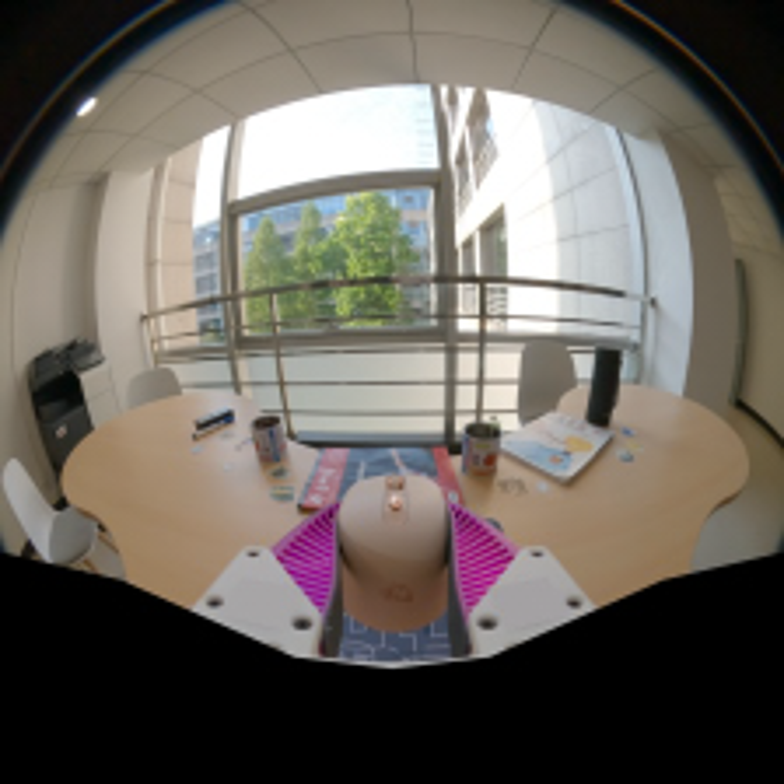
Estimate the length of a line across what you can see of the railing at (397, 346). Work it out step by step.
Real span: about 89.5 cm
Endpoints: (397, 278), (397, 414)
Span in the image = 414 - 278 = 136 px
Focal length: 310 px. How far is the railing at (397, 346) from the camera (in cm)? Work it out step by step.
Distance = focal length * real span / span in the image = 310 * 89.5 / 136 = 204.0 cm
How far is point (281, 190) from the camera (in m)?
1.684
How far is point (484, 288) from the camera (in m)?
1.694
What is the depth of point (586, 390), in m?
0.963
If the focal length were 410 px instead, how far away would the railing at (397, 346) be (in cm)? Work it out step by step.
Distance = focal length * real span / span in the image = 410 * 89.5 / 136 = 269.8 cm
